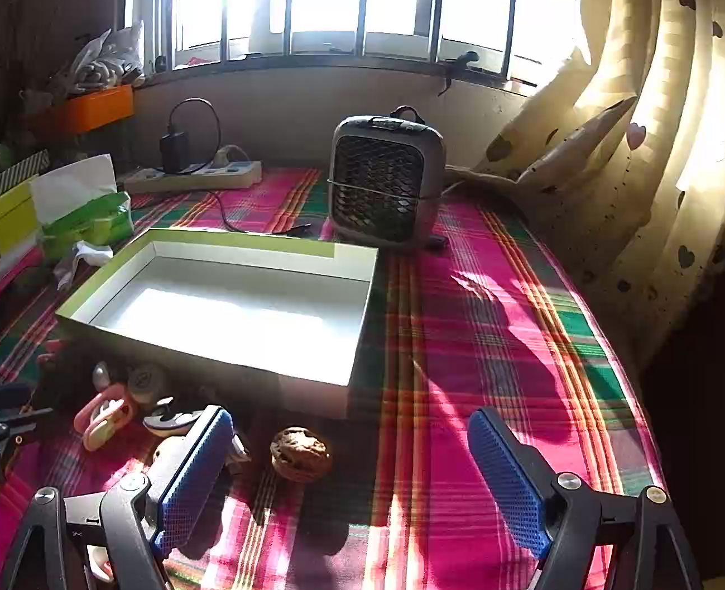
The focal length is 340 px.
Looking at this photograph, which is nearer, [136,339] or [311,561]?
[311,561]

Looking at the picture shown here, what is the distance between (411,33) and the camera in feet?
1.709

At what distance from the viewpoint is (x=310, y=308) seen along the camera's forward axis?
0.899ft

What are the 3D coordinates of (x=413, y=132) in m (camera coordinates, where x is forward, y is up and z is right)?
(0.288, 0.149, 0.048)

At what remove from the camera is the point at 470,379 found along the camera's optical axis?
230 mm

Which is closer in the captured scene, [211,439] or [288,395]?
[211,439]

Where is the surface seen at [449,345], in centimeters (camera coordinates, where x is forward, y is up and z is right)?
(25.6, -3.8, 6.6)

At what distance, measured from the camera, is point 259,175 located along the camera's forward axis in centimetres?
54.0

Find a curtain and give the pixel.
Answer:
[657, 140]

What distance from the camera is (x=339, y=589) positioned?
11.6 centimetres

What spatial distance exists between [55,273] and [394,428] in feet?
1.322

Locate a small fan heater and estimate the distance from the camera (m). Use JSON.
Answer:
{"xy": [386, 179], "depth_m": 0.316}

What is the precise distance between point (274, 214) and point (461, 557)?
0.408 m

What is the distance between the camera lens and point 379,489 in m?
0.162

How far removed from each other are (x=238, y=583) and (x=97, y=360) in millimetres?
193

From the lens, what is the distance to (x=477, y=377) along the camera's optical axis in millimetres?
231

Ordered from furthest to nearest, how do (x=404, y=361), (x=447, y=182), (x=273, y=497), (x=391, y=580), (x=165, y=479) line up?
1. (x=447, y=182)
2. (x=404, y=361)
3. (x=273, y=497)
4. (x=391, y=580)
5. (x=165, y=479)

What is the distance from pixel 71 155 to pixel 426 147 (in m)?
0.684

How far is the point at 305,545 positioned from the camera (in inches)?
5.26
